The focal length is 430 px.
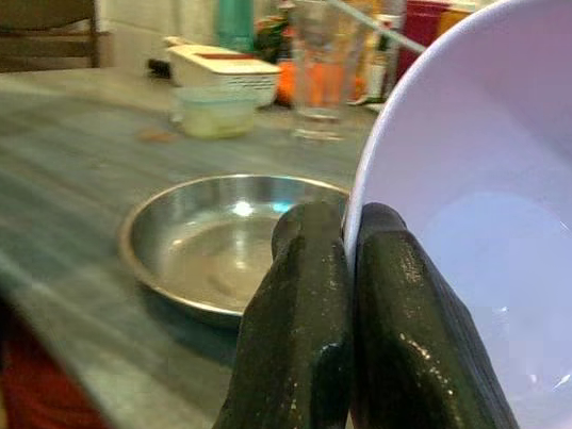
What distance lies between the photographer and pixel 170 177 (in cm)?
40.0

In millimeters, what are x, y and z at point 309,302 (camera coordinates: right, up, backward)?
(3, -12, -60)

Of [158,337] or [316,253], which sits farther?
[158,337]

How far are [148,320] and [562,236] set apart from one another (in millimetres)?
191

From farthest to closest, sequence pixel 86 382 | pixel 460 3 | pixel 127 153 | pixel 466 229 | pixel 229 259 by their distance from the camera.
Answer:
pixel 460 3 > pixel 127 153 > pixel 229 259 > pixel 86 382 > pixel 466 229

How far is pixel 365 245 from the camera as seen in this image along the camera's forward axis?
7.3cm

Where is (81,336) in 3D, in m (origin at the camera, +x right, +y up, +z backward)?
(-0.100, -0.060, -0.216)

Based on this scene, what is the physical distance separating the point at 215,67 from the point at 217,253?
1.268ft

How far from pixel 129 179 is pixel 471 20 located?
1.175ft

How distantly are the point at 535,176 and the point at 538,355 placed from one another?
5.4 centimetres

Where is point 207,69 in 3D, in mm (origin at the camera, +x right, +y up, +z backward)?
(-107, 197, -595)

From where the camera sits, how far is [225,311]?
20.1 centimetres

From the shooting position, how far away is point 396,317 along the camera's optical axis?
0.059 meters

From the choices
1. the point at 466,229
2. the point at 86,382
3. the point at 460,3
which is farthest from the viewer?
the point at 460,3

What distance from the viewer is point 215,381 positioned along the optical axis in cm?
19.4

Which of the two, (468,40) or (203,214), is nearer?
(468,40)

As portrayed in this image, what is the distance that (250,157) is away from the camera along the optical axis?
46.0 cm

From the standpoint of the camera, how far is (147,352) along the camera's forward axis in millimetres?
208

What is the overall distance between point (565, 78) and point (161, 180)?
336 millimetres

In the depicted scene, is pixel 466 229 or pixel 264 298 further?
pixel 466 229

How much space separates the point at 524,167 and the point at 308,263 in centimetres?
9.1

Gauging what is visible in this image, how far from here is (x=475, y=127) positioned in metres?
0.113

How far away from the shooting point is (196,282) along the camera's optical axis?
25.4cm
